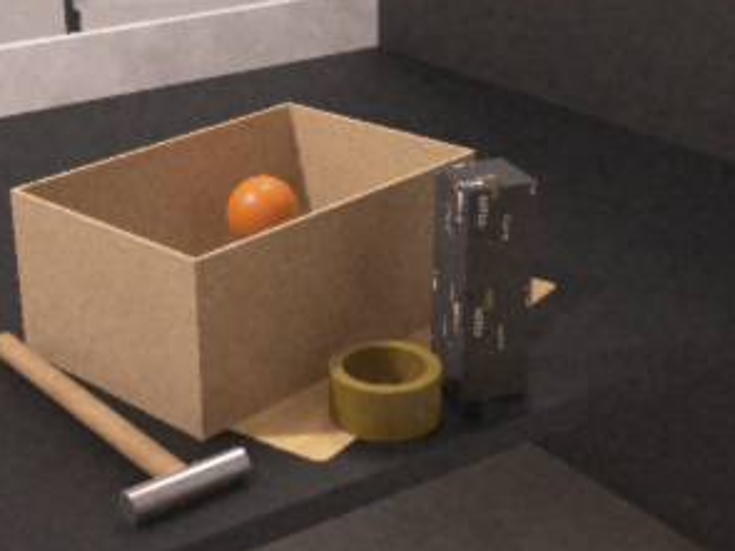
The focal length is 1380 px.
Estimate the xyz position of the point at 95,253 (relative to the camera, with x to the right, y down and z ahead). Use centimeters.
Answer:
(-24.3, -2.0, 122.3)

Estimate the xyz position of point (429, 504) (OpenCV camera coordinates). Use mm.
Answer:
(98, 363, 2202)

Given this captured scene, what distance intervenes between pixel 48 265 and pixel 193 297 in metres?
0.207

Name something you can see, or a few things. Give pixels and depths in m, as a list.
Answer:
- box (482,277): 1.221 m
- hammer (128,440): 1.155 m

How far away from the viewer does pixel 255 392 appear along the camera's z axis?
1.235 metres

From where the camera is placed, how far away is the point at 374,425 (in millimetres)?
1197

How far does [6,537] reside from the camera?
3.482 ft

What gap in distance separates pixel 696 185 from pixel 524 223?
655 millimetres

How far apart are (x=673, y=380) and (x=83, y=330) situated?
1.865 feet

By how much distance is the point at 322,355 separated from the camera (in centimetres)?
129.5

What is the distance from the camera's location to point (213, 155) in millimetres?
1474

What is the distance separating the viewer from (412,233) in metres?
1.350

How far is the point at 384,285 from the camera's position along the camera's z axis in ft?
4.394

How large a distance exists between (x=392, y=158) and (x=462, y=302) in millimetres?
285

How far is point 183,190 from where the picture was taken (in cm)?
145.4
